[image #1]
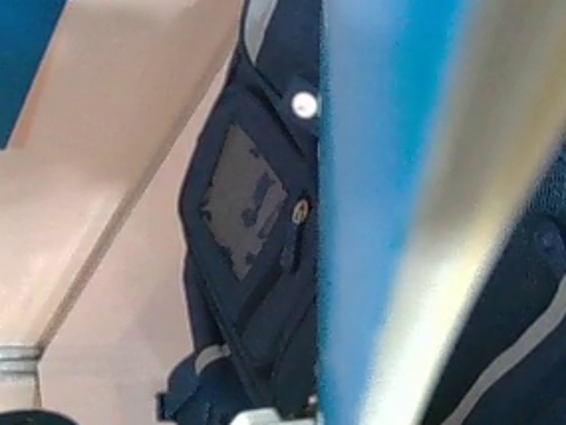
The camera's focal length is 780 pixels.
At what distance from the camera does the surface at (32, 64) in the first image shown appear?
Depth: 26.2 inches.
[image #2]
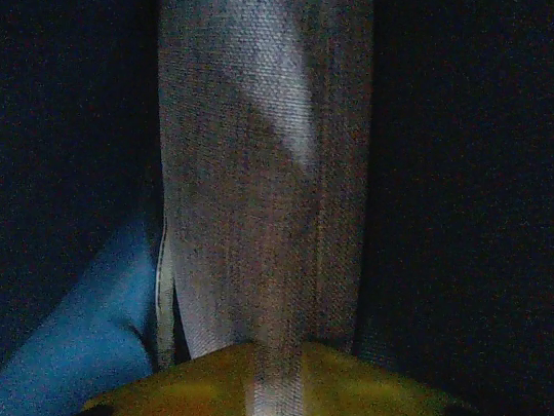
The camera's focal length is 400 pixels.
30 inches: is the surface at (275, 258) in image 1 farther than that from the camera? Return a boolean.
False
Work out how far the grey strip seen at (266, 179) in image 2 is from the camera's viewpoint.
3.3 inches from the camera.
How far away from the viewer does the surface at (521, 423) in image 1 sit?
I'd estimate 11.9 inches.
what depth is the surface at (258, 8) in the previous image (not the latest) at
The surface at (258, 8) in the previous image (not the latest) sits about 18.9 inches away.
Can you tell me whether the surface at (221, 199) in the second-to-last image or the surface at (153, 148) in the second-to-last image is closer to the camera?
That's the surface at (221, 199) in the second-to-last image.
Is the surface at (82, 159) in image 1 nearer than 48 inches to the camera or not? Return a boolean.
True
